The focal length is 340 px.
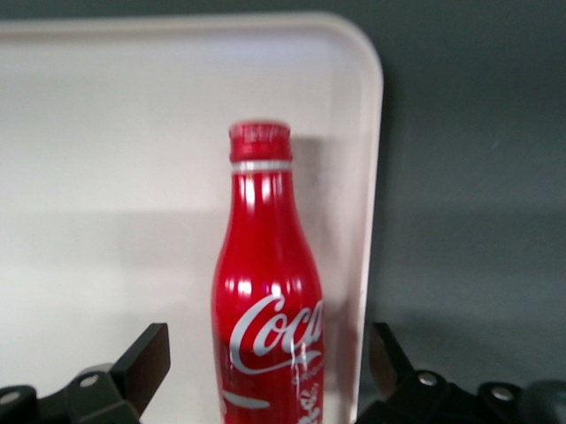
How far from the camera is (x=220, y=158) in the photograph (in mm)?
201

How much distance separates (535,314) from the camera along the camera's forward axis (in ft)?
0.575

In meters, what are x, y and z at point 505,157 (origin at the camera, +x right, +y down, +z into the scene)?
(0.113, -0.028, 0.174)

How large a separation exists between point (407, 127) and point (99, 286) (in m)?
0.213

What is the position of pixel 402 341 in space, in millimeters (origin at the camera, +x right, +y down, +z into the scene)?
(65, 72, 190)

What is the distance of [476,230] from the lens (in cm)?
17.9

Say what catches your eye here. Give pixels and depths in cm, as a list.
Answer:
- tray [124,141]: 21.2 cm
- bottle [268,291]: 13.9 cm

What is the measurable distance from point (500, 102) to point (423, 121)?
0.039m

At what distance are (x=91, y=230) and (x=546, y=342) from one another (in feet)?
0.888

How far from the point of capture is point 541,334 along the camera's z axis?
0.175 m

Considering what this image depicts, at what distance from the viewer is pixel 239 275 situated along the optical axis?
143 millimetres

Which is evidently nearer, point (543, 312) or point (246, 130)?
point (246, 130)

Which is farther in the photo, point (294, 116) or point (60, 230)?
point (60, 230)

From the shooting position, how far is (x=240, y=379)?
143 millimetres

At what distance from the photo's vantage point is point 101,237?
0.717ft

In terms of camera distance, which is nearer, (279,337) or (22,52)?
(279,337)

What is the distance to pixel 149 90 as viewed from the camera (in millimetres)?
206

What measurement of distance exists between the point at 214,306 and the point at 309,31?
0.499 ft
